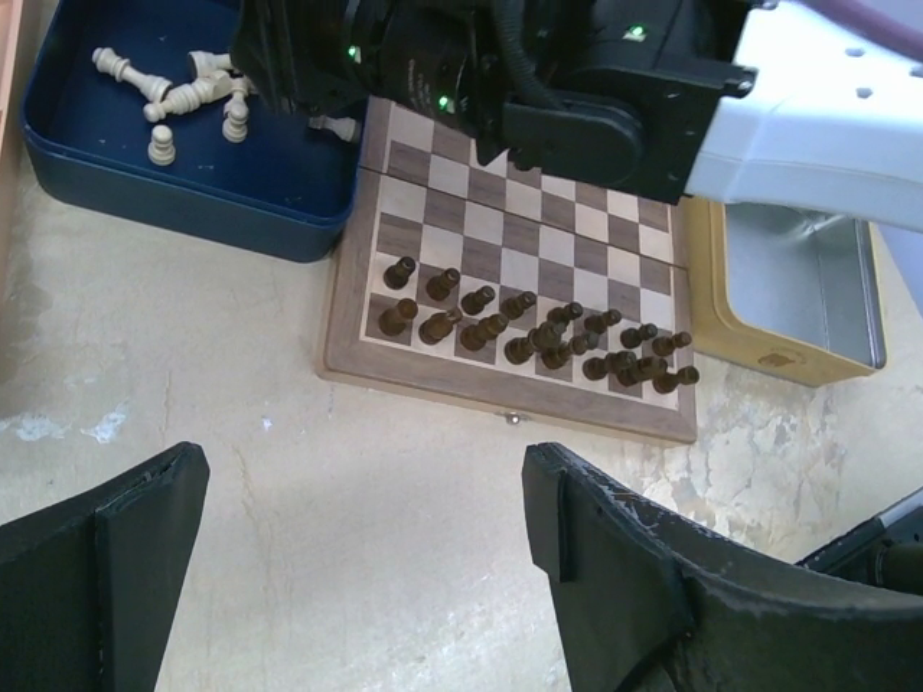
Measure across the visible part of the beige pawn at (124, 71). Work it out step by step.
True size ≈ 5.0 cm
Opposite edges: (92, 54), (164, 93)
Apparent size = sqrt((164 - 92)^2 + (93 - 54)^2) = 82 px
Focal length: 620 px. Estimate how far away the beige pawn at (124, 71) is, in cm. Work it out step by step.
Depth = focal length * true size / apparent size = 620 * 5.0 / 82 = 37.8 cm
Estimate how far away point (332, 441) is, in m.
0.39
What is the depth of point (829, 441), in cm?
55.2
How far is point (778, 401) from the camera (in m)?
0.54
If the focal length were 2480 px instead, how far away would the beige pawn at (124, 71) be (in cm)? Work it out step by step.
Depth = focal length * true size / apparent size = 2480 * 5.0 / 82 = 151.2 cm
